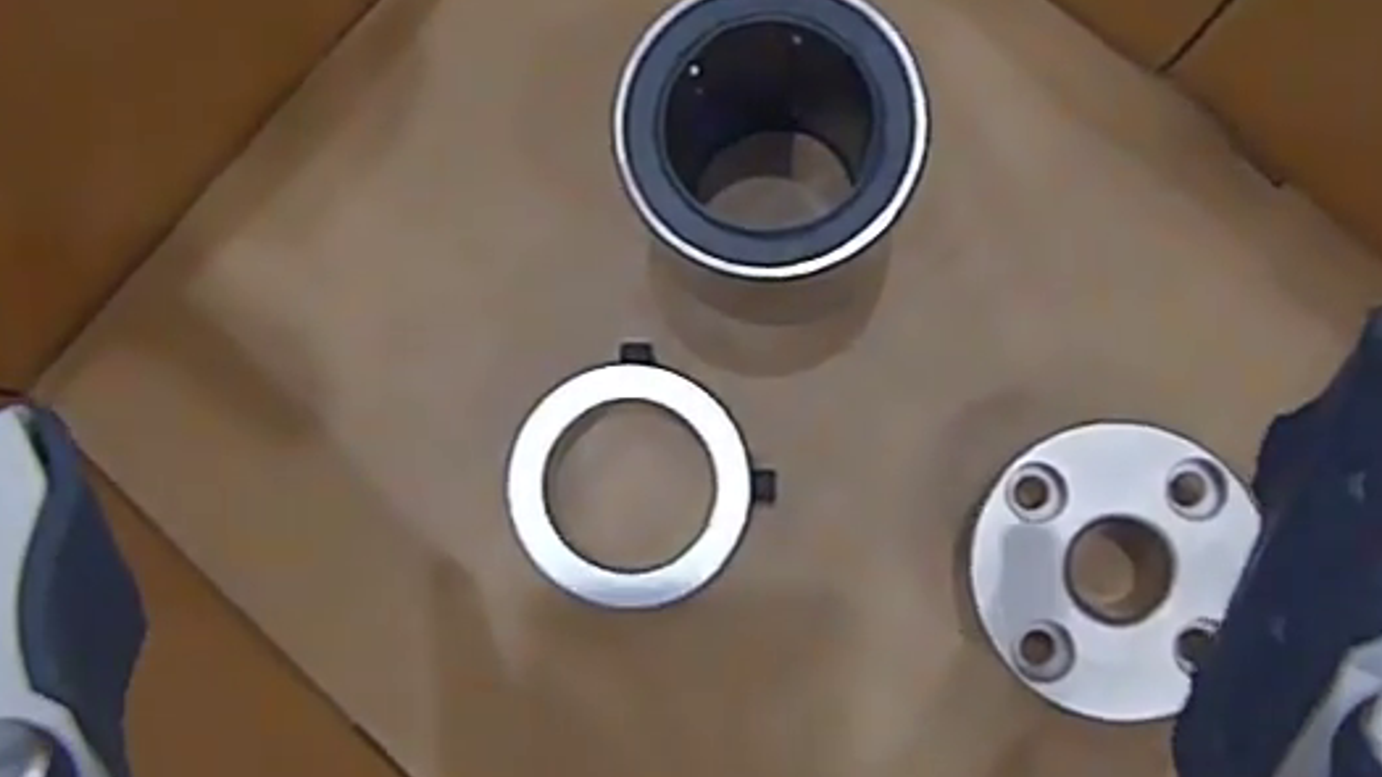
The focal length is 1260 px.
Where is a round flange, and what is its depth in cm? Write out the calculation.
Pixel: (1146, 509)
Edge pixels: (1042, 693), (1160, 431)
Size in pixels = √((1160 - 1042)² + (693 - 431)²) = 287 px
Physical size ≈ 5.4 cm
Depth = focal length × physical size / size in pixels = 1260 × 5.4 / 287 = 23.7 cm
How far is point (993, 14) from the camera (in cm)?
27.0
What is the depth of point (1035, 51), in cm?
26.9
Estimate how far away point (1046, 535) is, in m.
0.236
